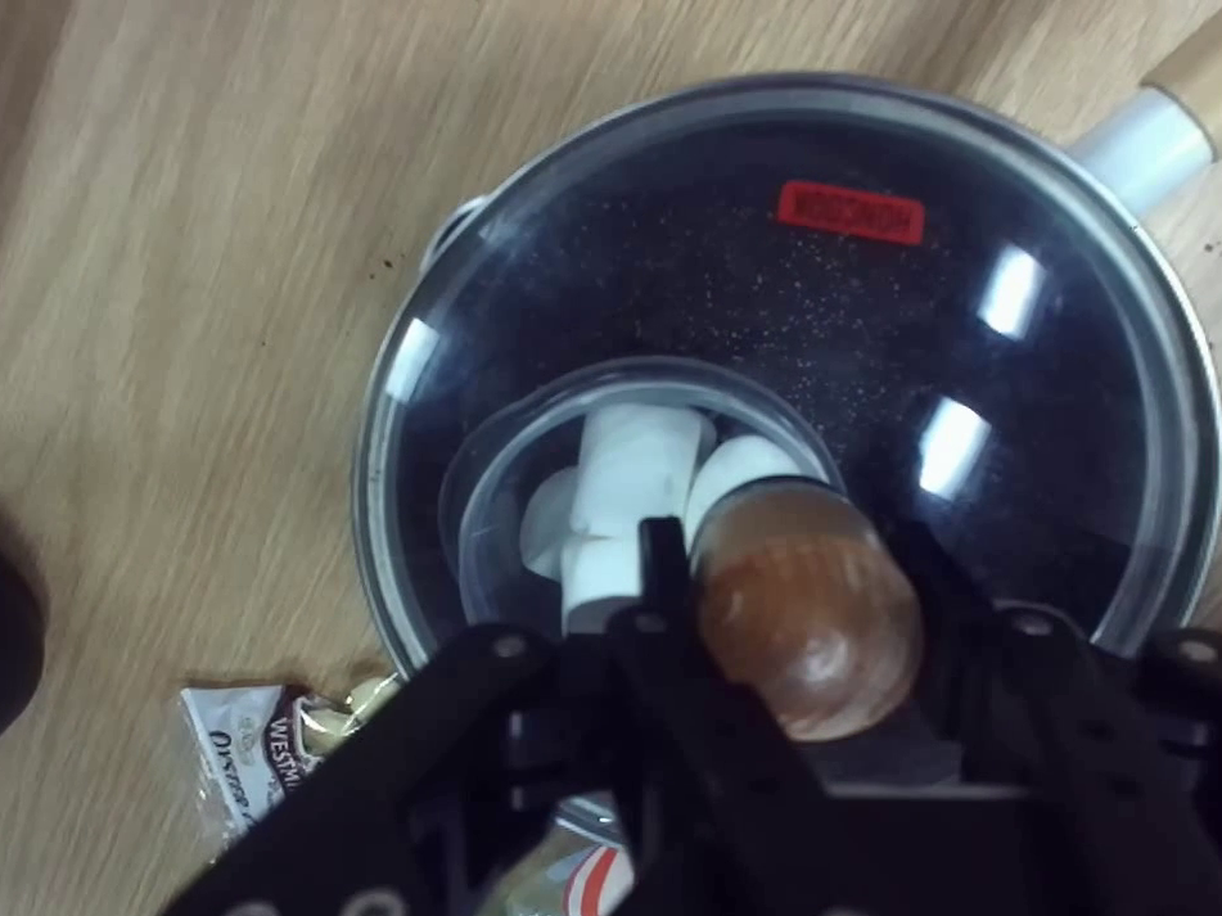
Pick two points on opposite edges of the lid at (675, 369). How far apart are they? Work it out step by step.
Actual size ≈ 16.3 cm
Opposite edges: (374, 377), (1205, 357)
Apparent size = sqrt((1205 - 374)^2 + (377 - 357)^2) = 831 px
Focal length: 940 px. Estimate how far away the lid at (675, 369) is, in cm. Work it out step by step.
Depth = focal length * actual size / apparent size = 940 * 16.3 / 831 = 18.4 cm
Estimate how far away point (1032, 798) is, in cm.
9.5
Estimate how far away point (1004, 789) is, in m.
0.098
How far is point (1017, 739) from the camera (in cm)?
10.6
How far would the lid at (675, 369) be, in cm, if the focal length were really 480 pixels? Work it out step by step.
Depth = focal length * actual size / apparent size = 480 * 16.3 / 831 = 9.4 cm
